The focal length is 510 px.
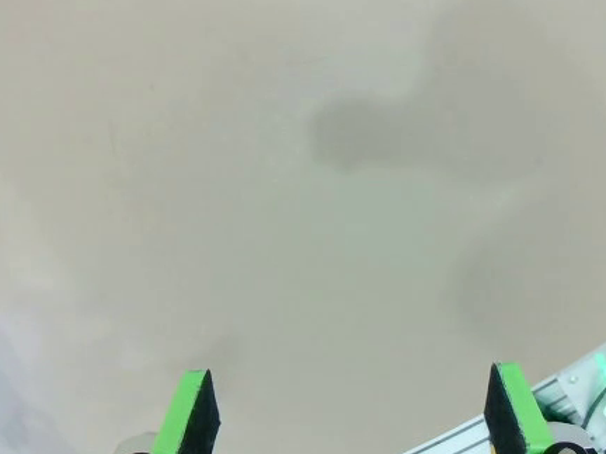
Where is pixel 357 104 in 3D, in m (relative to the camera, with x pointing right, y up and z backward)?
(0.031, 0.073, -0.294)

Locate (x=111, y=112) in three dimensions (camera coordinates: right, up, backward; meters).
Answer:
(-0.130, 0.077, -0.323)

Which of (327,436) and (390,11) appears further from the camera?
(327,436)

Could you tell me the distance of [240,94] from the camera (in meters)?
0.304

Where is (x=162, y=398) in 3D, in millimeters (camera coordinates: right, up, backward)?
(-123, -147, -411)

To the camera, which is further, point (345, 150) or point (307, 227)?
point (307, 227)

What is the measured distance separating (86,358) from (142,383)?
56 mm

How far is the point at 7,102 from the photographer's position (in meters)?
0.333

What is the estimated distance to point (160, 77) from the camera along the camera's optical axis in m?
0.308

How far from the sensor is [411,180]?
1.002 feet

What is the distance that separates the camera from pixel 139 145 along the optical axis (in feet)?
1.074

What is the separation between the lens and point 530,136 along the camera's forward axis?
0.282 meters

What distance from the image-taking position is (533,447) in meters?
0.090

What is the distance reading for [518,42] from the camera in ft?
0.864

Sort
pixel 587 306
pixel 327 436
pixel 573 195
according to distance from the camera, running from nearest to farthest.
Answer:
1. pixel 573 195
2. pixel 587 306
3. pixel 327 436

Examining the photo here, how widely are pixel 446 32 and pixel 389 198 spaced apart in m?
0.107

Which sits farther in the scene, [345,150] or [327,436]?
[327,436]

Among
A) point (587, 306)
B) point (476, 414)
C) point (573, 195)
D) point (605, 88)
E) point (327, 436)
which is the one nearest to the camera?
point (605, 88)

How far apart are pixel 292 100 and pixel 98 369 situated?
0.943 feet

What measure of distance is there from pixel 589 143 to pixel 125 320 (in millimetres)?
358

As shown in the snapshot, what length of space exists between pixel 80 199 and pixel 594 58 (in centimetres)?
35.8

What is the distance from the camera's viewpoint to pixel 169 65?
30.4cm

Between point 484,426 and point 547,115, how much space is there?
1.314ft
